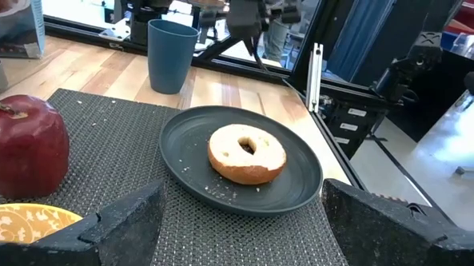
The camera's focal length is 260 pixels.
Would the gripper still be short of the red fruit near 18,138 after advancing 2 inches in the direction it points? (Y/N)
Y

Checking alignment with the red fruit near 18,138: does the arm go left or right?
left

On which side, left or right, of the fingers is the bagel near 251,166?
right

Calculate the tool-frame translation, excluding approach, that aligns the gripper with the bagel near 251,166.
0.02 meters to the right; 0.06 meters down

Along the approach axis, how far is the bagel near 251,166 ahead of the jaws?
about 0.16 meters

